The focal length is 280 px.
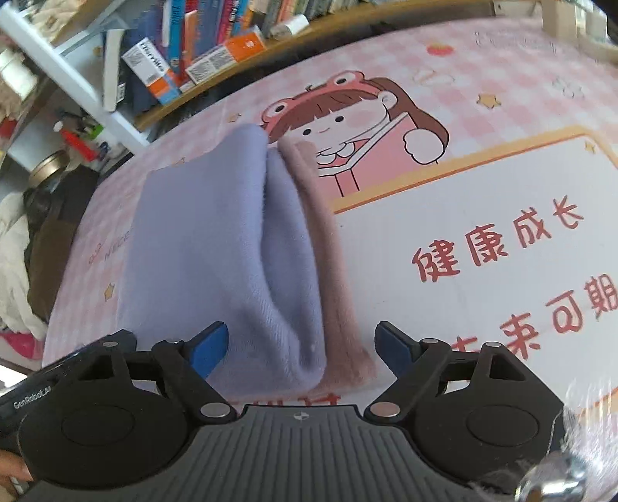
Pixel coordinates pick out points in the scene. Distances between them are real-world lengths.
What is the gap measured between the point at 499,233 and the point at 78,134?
0.987 meters

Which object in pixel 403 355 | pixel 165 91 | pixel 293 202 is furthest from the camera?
pixel 165 91

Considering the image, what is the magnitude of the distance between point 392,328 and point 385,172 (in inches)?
5.57

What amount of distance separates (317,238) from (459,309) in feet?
0.312

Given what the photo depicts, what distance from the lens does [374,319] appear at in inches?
6.57

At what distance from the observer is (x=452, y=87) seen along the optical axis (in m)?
0.229

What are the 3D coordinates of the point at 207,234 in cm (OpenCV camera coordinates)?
(-6.2, -1.5, 18.8)

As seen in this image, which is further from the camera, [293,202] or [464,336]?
[293,202]

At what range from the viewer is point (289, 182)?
7.73 inches

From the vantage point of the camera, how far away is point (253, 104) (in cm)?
37.2

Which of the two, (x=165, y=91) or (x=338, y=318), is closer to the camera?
(x=338, y=318)

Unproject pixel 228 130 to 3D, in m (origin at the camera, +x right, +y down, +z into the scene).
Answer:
(-0.096, -0.171, 0.360)

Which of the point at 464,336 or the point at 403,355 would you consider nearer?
the point at 403,355

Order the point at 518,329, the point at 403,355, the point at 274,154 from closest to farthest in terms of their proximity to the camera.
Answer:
the point at 403,355
the point at 518,329
the point at 274,154

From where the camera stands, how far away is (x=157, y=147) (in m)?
0.466

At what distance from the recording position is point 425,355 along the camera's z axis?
8.0cm

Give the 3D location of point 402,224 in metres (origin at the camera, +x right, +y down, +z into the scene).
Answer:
(0.071, -0.022, 0.188)

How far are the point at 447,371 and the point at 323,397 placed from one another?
97mm

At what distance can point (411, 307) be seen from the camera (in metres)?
0.160

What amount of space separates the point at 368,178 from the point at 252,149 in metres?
0.094

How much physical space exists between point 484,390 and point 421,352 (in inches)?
1.38

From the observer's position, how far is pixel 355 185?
22.1 centimetres

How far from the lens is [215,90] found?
0.558 meters
